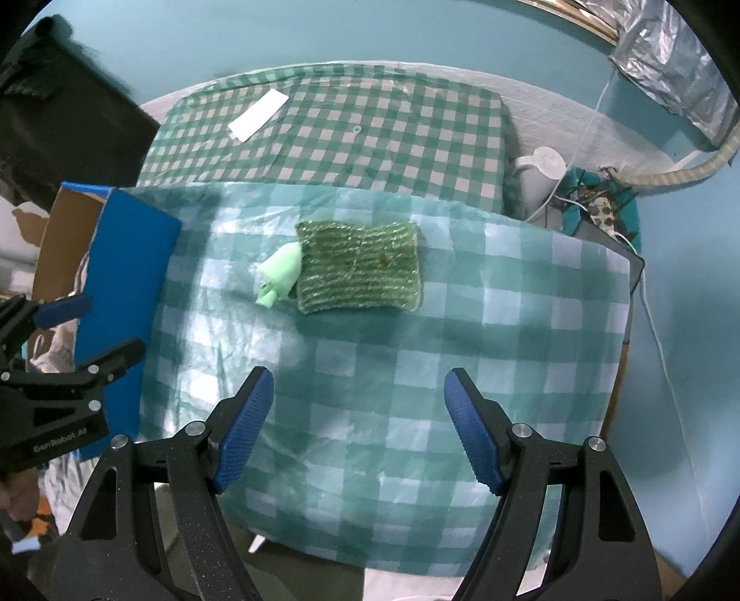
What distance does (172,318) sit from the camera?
274 mm

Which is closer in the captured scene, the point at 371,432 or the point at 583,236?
the point at 371,432

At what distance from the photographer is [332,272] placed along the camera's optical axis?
239mm

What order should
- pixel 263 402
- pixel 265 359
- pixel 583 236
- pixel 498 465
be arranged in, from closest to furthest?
pixel 498 465
pixel 263 402
pixel 265 359
pixel 583 236

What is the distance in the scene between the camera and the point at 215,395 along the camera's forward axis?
0.841 ft

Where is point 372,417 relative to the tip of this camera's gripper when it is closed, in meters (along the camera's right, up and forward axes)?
(0.011, -0.066, 0.103)

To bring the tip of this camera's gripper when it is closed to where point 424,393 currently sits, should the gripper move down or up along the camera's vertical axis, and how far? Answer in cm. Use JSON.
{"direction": "down", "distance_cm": 4.3}

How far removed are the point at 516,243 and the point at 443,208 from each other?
0.247 feet

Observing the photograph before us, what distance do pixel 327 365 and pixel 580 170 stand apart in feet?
3.514

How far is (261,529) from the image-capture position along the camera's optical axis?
0.763 ft

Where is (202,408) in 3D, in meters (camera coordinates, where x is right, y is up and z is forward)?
(-0.166, -0.118, 0.257)

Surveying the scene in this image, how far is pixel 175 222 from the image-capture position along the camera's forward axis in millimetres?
272

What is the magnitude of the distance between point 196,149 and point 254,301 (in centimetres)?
80.3

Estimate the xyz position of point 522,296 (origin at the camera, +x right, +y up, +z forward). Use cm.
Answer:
(14.5, 0.3, 22.3)

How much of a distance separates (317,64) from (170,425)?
91.8 cm

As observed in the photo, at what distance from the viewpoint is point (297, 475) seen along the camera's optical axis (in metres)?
0.235

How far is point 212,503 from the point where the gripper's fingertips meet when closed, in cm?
8.9

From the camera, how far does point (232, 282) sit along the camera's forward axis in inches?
10.46

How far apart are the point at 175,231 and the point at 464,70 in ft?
2.548

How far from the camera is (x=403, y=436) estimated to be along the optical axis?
22.6cm

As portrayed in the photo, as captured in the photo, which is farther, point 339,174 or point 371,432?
point 339,174

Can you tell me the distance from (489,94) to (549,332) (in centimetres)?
70.0

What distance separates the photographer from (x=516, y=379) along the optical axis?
21.6 centimetres

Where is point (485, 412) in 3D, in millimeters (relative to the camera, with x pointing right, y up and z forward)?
(42, -37, 83)

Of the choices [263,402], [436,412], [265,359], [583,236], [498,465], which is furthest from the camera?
[583,236]

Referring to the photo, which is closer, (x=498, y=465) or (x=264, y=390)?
(x=498, y=465)

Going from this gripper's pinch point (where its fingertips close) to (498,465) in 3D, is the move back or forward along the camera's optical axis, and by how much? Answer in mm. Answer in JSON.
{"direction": "back", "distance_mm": 66}
